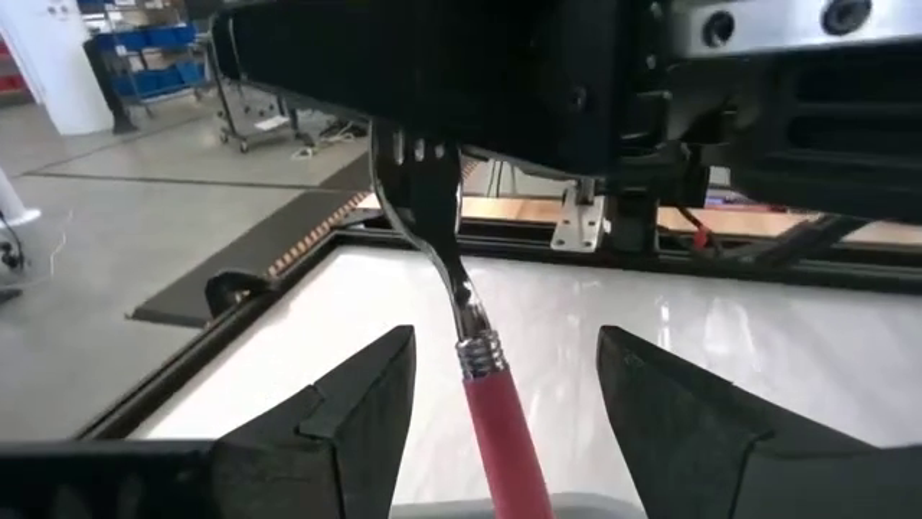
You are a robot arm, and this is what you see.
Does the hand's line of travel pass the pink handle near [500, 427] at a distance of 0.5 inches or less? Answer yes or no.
no

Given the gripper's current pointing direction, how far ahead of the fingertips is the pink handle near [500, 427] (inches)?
0.2

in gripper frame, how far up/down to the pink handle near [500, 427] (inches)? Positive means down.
1.1

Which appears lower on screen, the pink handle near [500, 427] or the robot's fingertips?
the pink handle near [500, 427]

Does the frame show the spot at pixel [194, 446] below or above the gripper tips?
below

